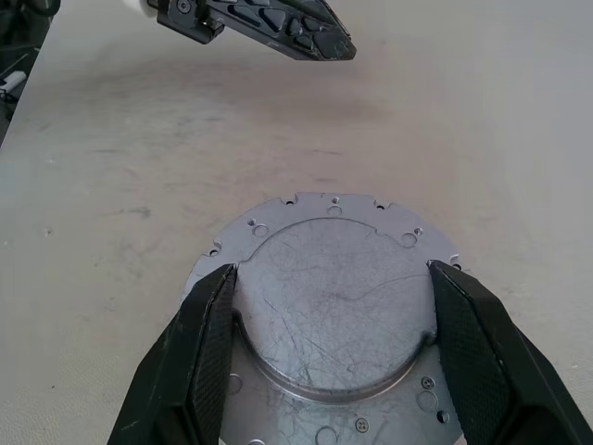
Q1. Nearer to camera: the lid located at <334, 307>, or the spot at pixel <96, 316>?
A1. the lid located at <334, 307>

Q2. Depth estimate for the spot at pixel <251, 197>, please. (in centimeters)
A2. roughly 17.6 centimeters

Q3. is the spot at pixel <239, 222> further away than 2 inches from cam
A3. yes

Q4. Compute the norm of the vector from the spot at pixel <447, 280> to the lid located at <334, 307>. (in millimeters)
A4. roughly 29 millimeters

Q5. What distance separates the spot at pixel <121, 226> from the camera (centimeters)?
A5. roughly 17.1 centimeters

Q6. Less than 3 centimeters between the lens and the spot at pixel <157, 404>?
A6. no

